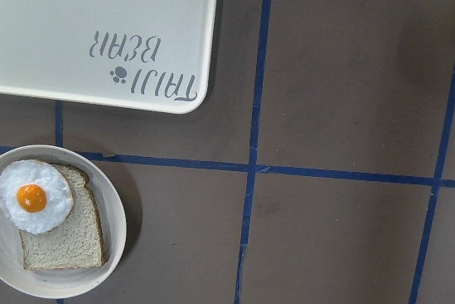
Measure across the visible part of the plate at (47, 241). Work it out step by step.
Actual span ≈ 19.9 cm
Edges: (47, 145), (47, 297)
Span in the image = 297 - 145 = 152 px
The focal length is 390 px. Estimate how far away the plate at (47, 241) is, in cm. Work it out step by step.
Distance from the camera = focal length × actual span / span in the image = 390 × 19.9 / 152 = 51.1 cm
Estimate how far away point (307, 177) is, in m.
0.493
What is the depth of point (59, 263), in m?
0.497
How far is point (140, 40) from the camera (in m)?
0.459
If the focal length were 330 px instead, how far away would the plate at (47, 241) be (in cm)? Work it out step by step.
Distance from the camera = focal length × actual span / span in the image = 330 × 19.9 / 152 = 43.2 cm
